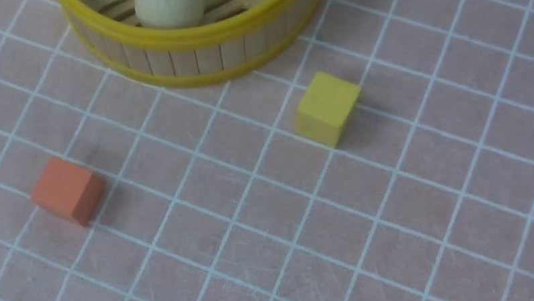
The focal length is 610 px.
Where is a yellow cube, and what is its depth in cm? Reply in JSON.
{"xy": [326, 105], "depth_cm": 42.9}
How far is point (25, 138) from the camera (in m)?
0.494
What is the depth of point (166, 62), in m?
0.454
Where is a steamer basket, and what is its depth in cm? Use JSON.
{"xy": [255, 19], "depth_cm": 42.5}
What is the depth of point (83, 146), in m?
0.484
